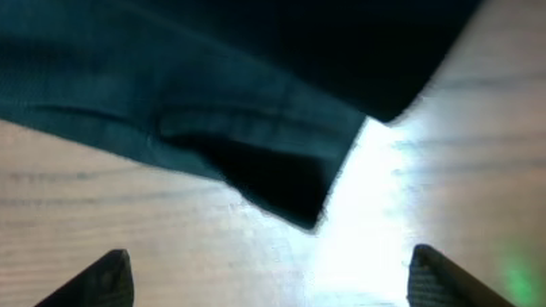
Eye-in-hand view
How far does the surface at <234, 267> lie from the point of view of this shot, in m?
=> ~0.165 metres
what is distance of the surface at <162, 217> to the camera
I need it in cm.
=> ~15.1 centimetres
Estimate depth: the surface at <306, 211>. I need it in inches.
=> ~5.5 inches
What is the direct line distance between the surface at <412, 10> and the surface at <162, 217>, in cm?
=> ~10.3 centimetres
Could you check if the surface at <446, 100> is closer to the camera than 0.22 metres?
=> yes
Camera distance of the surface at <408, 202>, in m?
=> ~0.136 metres
